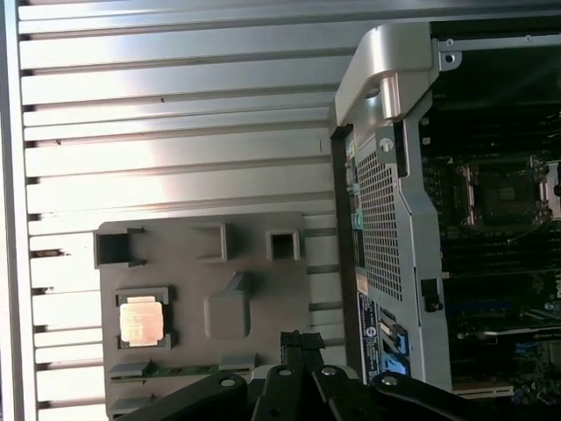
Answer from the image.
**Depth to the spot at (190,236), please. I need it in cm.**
The spot at (190,236) sits about 36.6 centimetres away.

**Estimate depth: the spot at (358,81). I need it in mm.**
242 millimetres or so.

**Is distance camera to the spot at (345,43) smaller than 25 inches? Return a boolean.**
True

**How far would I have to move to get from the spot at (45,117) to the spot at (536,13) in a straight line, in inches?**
Straight line: 22.1 inches.

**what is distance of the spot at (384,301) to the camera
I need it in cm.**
It's 27.2 centimetres away.

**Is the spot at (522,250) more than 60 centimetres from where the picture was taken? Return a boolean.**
False

